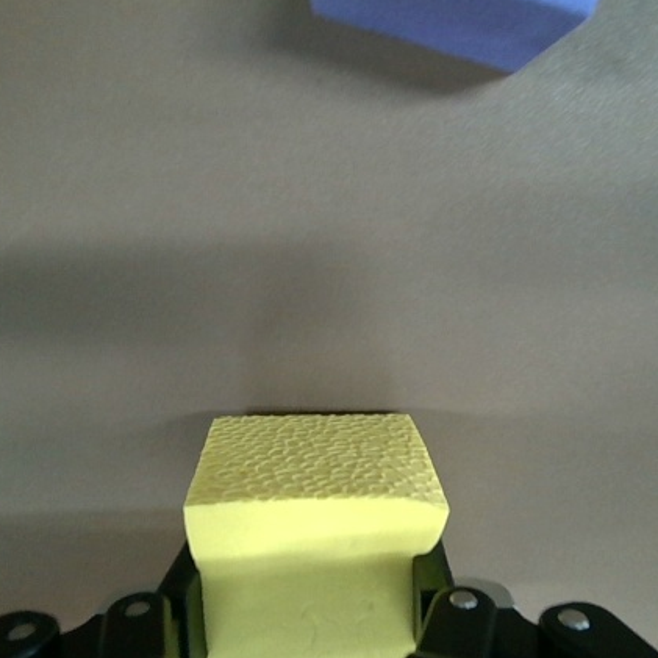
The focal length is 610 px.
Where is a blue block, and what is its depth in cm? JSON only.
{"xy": [496, 8], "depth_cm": 12.4}
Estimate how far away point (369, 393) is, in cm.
19.3
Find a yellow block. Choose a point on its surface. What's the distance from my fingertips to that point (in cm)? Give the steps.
Where the fingertips would meet: pixel (315, 547), depth ≈ 16.4 cm
Yellow block: pixel (311, 511), depth ≈ 12.4 cm
Ahead = object depth - fingertip depth = 12.4 - 16.4 = -4.0 cm
Right of the fingertips ≈ 0.2 cm
Down from the fingertips ≈ -2.2 cm
Total distance = sqrt(ahead^2 + right^2 + down^2) = sqrt((-4.0)^2 + 0.2^2 + (-2.2)^2) = 4.6 cm
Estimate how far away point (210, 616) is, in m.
0.127
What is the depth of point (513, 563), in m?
0.209
